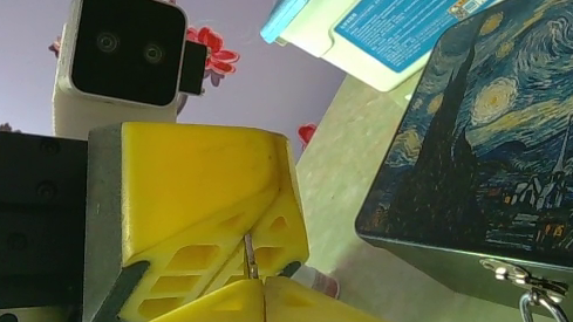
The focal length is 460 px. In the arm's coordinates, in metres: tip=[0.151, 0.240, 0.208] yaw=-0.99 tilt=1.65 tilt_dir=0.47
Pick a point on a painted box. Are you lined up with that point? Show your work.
Painted box: at (486, 145)
Spot straight below the gripper: below the picture
Gap right in the picture ≈ 0.053 m
Gap up in the picture ≈ 0.146 m
Picture right, in the arm's axes = (cos(yaw), sin(yaw)) = (cos(-0.99), sin(-0.99)) = (0.549, -0.836)
Picture up, in the arm's axes = (-sin(yaw), cos(yaw)) = (0.836, 0.549)
Move = gap right × picture right + gap up × picture up = 0.053 × (0.549, -0.836) + 0.146 × (0.836, 0.549) = (0.151, 0.036) m
Target = tip + move = (0.151, 0.240) + (0.151, 0.036) = (0.302, 0.276) m
Distance to move = √(0.151² + 0.036²) = 0.155 m
Lined up (within 0.02 m)? 0.155 ≥ 0.02, so no
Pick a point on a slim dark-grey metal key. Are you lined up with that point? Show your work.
Slim dark-grey metal key: at (251, 259)
Spot straight below the gripper: below the picture
Gap right in the picture ≈ -0.001 m
Gap up in the picture ≈ 0.014 m
Picture right, in the arm's axes = (cos(yaw), sin(yaw)) = (cos(-0.99), sin(-0.99)) = (0.549, -0.836)
Picture up, in the arm's axes = (-sin(yaw), cos(yaw)) = (0.836, 0.549)
Move = gap right × picture right + gap up × picture up = -0.001 × (0.549, -0.836) + 0.014 × (0.836, 0.549) = (0.011, 0.009) m
Target = tip + move = (0.151, 0.240) + (0.011, 0.009) = (0.162, 0.249) m
Distance to move = √(0.011² + 0.009²) = 0.014 m
Lined up (within 0.02 m)? 0.014 < 0.02, so yes
